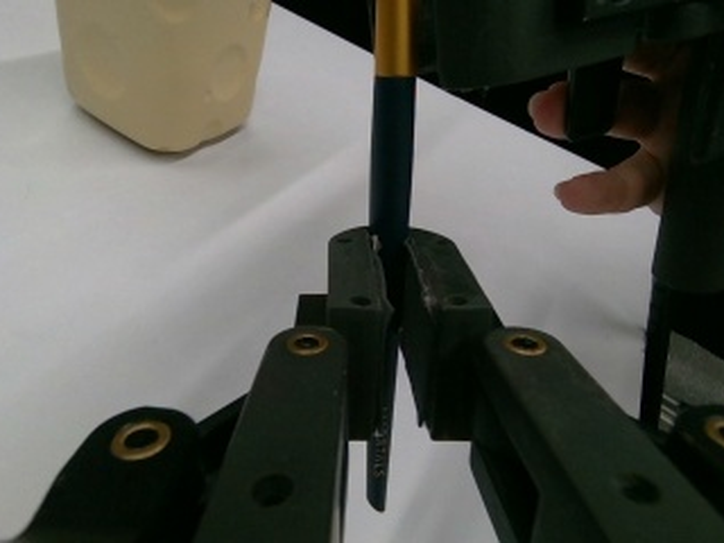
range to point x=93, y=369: 17.0 centimetres
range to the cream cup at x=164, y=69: 22.6 centimetres
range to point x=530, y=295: 27.6 centimetres
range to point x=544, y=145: 42.4 centimetres
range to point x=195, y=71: 23.4 centimetres
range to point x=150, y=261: 21.2 centimetres
